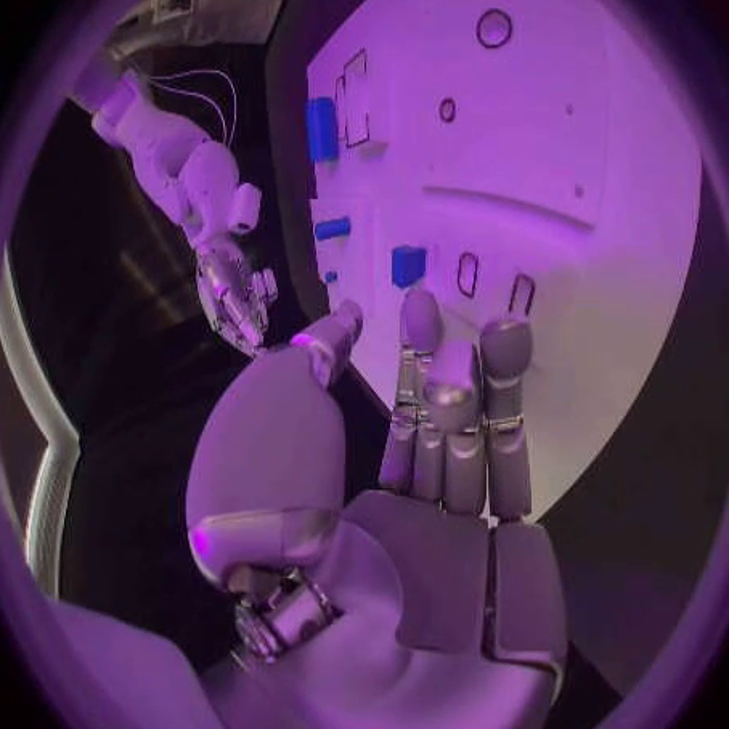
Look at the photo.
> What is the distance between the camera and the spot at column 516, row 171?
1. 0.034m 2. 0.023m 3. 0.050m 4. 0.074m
4. 0.074m
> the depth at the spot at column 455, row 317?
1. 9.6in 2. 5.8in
2. 5.8in
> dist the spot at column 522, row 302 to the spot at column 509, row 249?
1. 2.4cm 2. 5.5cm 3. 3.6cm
1. 2.4cm
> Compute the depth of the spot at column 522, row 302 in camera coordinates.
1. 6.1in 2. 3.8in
2. 3.8in
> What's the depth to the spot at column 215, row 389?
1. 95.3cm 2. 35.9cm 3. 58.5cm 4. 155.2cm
1. 95.3cm
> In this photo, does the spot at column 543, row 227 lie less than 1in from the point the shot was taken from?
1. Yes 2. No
2. No
